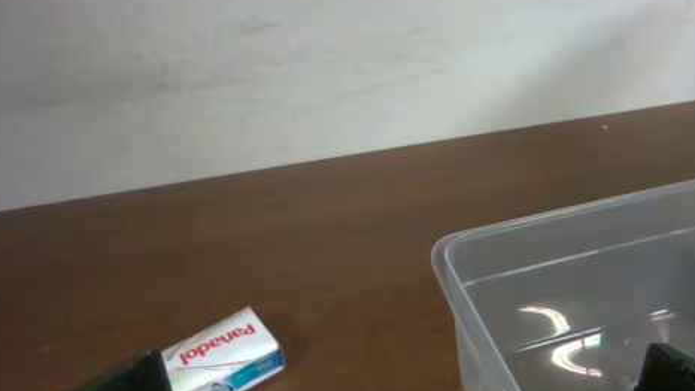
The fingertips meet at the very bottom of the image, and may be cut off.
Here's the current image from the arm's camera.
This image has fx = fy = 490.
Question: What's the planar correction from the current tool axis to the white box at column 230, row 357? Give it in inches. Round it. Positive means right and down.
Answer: [-4, 6]

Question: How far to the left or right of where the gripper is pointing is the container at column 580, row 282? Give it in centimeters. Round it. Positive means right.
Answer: 11

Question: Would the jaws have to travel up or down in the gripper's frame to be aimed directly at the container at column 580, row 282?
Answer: down

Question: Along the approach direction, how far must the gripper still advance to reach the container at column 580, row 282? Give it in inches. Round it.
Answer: 7

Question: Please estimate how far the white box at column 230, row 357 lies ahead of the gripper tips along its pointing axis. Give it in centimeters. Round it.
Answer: 15

